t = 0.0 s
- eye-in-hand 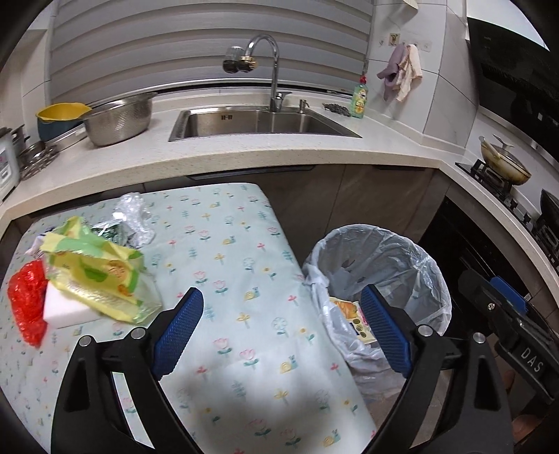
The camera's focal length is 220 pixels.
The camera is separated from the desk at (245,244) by 315 millimetres.
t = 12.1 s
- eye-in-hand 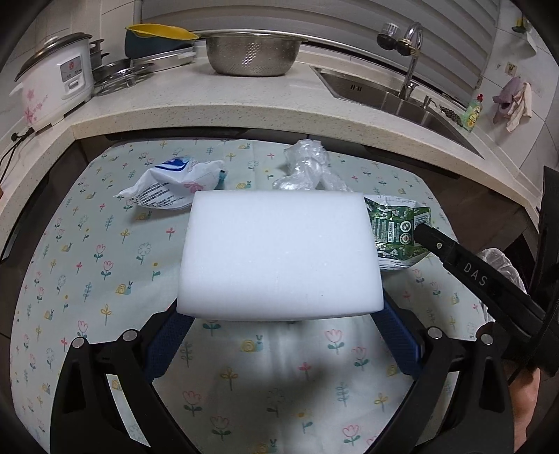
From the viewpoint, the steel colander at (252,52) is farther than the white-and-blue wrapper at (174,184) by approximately 157 millimetres.
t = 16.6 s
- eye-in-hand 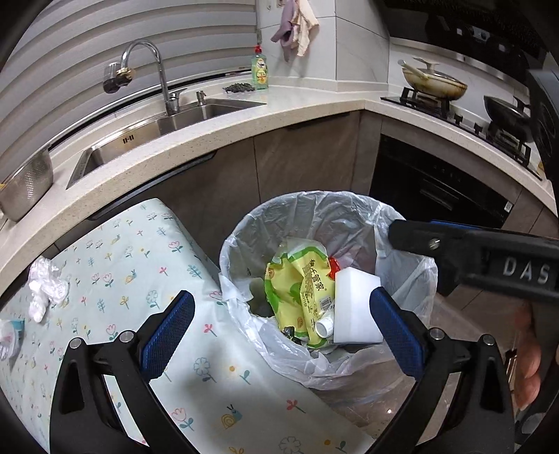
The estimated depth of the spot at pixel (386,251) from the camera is 292 millimetres.
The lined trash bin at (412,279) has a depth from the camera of 226 millimetres.
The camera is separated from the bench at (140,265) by 227 millimetres.
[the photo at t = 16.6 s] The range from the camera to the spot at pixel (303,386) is 136 millimetres.
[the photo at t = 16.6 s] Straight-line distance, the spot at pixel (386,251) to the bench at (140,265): 342 millimetres.
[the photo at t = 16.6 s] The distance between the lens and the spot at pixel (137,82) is 604 millimetres.
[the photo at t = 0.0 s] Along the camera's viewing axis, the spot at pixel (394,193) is 718 millimetres out.
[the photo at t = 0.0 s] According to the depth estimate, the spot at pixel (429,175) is 731 millimetres from the camera.
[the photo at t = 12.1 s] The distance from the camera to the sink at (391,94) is 656 millimetres.
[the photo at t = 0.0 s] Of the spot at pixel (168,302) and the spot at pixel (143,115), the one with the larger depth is the spot at pixel (143,115).
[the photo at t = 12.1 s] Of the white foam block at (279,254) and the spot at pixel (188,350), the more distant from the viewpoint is the spot at pixel (188,350).
